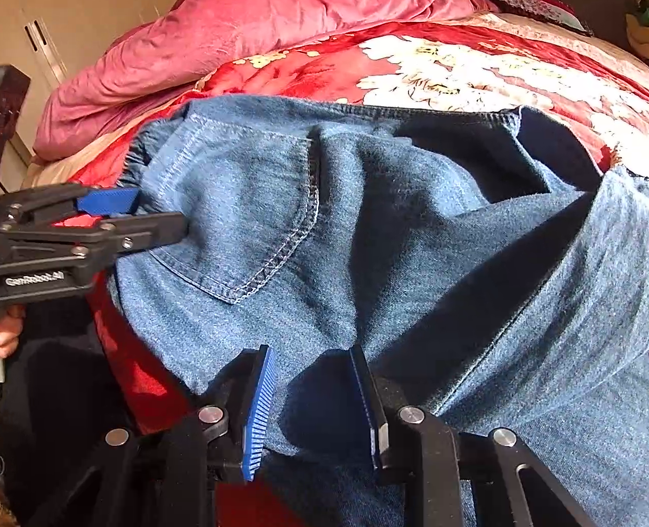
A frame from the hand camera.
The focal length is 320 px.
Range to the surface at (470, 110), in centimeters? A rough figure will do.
19 cm, roughly.
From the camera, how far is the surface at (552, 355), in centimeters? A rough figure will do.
The surface at (552, 355) sits about 8 cm away.
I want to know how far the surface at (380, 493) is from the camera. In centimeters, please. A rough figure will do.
Estimated at 8 cm.
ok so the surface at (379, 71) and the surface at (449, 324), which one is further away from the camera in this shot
My answer is the surface at (379, 71).
